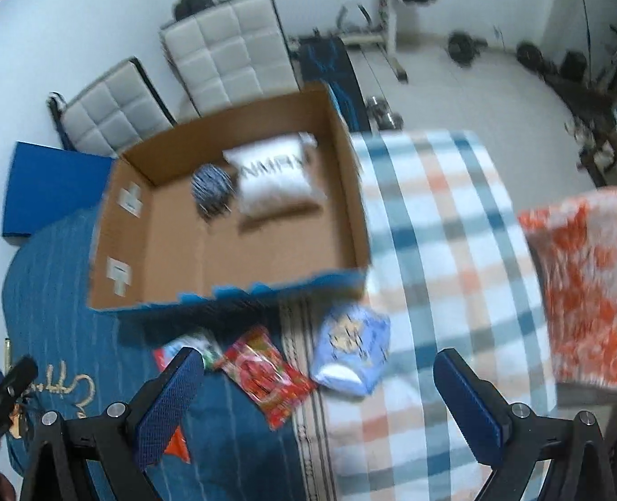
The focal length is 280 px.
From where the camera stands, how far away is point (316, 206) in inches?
15.23

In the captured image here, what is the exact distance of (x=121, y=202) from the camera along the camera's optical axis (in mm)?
366

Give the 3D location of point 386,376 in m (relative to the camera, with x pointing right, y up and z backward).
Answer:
(0.093, -0.149, -0.297)

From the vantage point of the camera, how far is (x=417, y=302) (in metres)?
0.320

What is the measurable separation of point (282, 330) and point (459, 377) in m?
0.277

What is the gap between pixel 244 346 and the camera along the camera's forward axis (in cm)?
31.2

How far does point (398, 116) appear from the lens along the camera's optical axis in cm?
126.3

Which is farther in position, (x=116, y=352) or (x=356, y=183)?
(x=116, y=352)

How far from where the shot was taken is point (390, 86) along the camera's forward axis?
151.7 centimetres

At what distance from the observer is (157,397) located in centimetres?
7.0

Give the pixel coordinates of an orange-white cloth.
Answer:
(608,289)

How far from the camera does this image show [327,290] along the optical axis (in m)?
0.312

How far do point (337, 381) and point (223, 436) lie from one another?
0.586ft

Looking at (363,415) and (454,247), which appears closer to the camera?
(363,415)

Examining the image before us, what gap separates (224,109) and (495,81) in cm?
224.3

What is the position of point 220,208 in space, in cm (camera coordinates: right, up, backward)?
(-13.3, 6.5, -40.6)

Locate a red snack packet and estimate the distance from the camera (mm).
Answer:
[265,377], 292 mm

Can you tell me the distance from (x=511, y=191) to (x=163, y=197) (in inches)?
59.53

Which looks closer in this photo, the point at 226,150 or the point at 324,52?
the point at 226,150

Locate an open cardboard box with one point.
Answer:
[351,199]

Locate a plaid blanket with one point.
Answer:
(436, 244)

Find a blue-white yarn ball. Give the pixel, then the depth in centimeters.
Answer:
[212, 187], 37.4 centimeters

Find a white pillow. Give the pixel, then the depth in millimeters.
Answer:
(276,180), 343 millimeters
